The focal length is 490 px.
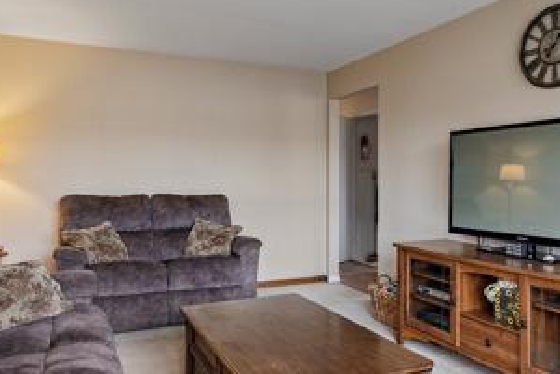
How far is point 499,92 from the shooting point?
332 cm

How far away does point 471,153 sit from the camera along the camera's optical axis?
3.34 m

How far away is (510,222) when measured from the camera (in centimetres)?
300

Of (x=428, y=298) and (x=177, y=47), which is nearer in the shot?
(x=428, y=298)

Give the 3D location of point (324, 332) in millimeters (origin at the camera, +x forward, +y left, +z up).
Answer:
(2106, -198, -632)

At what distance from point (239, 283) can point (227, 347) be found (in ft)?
7.01

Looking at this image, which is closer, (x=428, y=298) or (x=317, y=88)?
(x=428, y=298)

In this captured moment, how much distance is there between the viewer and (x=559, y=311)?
2.34 metres

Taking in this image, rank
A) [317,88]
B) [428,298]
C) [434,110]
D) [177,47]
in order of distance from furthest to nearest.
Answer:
[317,88] > [177,47] > [434,110] > [428,298]

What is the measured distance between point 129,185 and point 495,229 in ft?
10.8

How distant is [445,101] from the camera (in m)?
3.82

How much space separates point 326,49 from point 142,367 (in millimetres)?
3205

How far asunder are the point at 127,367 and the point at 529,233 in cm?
256

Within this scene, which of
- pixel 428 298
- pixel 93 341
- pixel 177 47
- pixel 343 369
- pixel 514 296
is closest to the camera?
pixel 343 369

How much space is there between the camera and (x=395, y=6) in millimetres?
3566

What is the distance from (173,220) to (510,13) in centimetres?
317

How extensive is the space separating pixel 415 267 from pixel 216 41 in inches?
104

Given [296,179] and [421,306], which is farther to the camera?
[296,179]

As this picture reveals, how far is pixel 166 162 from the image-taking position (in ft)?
16.2

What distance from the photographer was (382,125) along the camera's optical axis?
4638 millimetres

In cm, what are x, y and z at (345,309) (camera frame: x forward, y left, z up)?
(429, -58, -109)

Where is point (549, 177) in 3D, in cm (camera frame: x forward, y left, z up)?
(275, -155, 5)

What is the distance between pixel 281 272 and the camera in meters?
5.40
